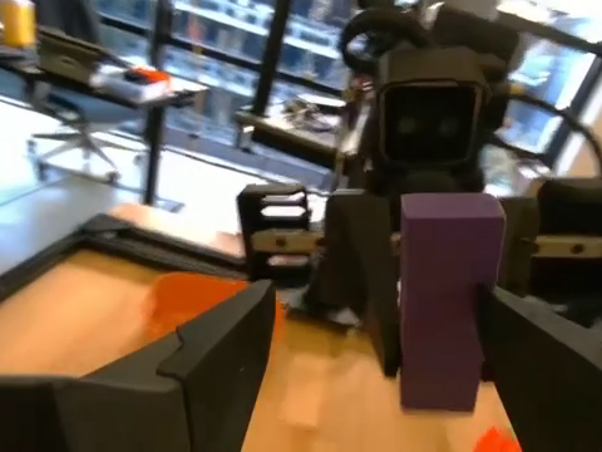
1. Quick one: depth of the spot at pixel x=314, y=335 in cm?
about 57 cm
2. The spot at pixel x=74, y=186 is it farther from camera than the spot at pixel x=480, y=158?
yes
3. How far is the spot at pixel x=38, y=234 from me, looking through this camera in cm?
about 209 cm
4. How far into the scene is the spot at pixel x=179, y=185, counting from the camera in cm?
about 277 cm
5. Estimate depth: the spot at pixel x=113, y=176. In cm, please.
about 284 cm
6. How far is it from the spot at pixel x=38, y=234 over to the spot at pixel x=480, y=158 in cm?
about 233 cm
7. I want to know how far the spot at pixel x=5, y=153 is from the camera. In cm, please.
about 275 cm
8. Distance between the spot at pixel x=314, y=335 and the spot at pixel x=74, y=186 please
In cm, please.
about 249 cm
